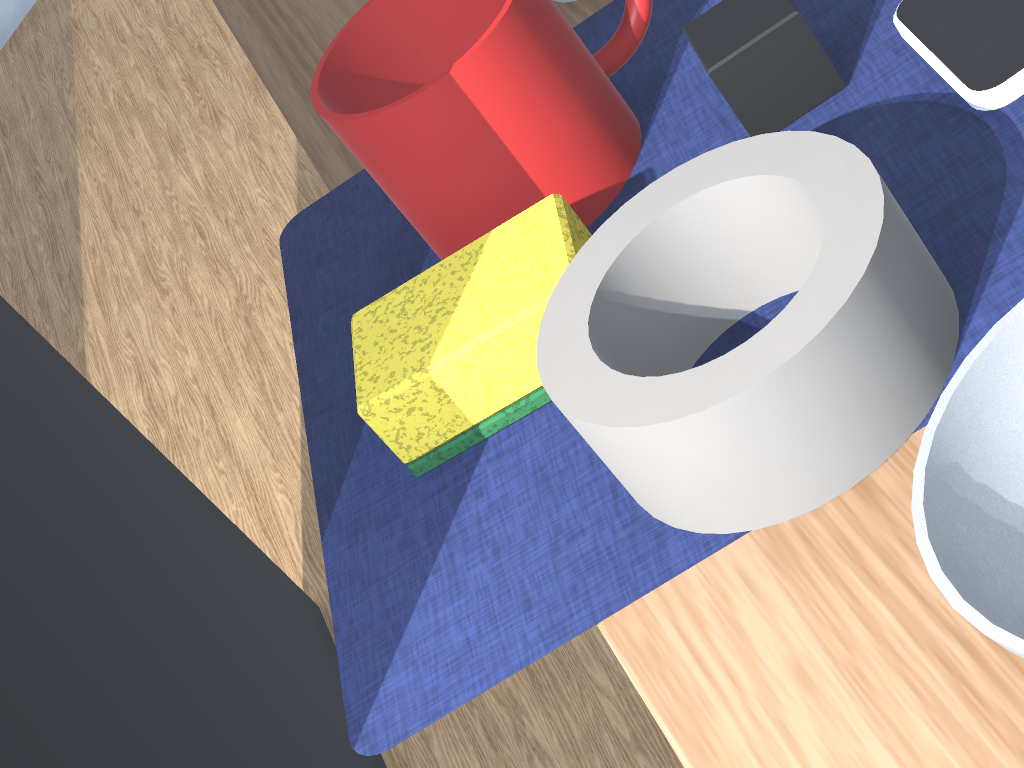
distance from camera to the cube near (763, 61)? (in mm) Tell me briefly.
682 mm, roughly.
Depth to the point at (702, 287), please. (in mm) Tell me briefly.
I'd estimate 633 mm.
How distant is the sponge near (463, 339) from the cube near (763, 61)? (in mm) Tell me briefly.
Roughly 137 mm.
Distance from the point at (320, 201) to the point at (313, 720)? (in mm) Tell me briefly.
Roughly 940 mm in a straight line.
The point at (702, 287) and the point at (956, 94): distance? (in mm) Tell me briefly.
Somewhere around 106 mm.
